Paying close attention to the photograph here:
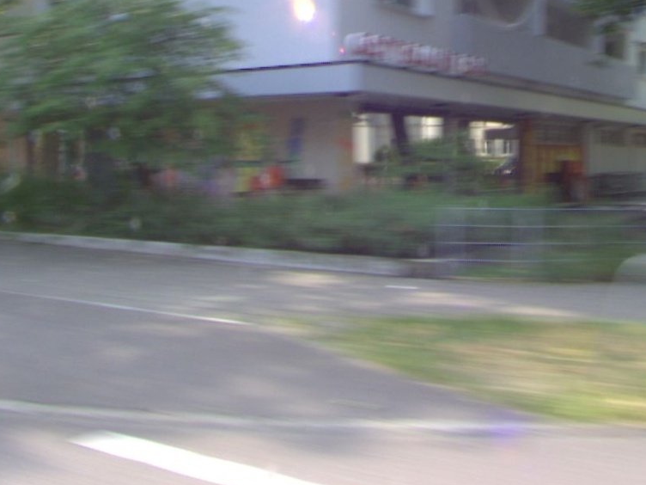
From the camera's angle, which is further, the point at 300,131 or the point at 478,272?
the point at 300,131

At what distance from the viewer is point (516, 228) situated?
1220 centimetres

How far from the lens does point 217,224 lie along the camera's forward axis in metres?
12.1

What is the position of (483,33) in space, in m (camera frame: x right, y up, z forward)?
(4.45, 5.57, 22.72)

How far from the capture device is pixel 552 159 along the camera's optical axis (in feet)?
91.5

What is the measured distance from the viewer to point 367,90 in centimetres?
1583

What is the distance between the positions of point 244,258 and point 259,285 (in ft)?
6.44

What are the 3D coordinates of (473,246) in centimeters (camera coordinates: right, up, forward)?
(203, -5, 1116)

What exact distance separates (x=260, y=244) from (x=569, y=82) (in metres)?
19.3

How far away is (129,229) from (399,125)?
1137 centimetres

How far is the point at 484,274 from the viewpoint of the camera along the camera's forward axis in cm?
1027

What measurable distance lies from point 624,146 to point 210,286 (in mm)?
28486

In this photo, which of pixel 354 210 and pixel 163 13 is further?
pixel 163 13

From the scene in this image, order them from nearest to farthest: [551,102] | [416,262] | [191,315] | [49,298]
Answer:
[191,315] → [49,298] → [416,262] → [551,102]

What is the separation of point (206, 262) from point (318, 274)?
2.06 m

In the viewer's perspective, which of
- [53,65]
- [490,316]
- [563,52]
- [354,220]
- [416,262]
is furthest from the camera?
[563,52]

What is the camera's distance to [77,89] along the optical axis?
514 inches

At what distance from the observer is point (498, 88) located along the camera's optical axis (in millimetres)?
20363

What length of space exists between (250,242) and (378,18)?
30.0 feet

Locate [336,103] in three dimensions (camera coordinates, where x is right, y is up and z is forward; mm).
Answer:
(311, 2896, 18184)

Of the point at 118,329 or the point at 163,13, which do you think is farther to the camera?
the point at 163,13

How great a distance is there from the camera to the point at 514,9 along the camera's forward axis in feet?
85.4

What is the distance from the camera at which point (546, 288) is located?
962 centimetres
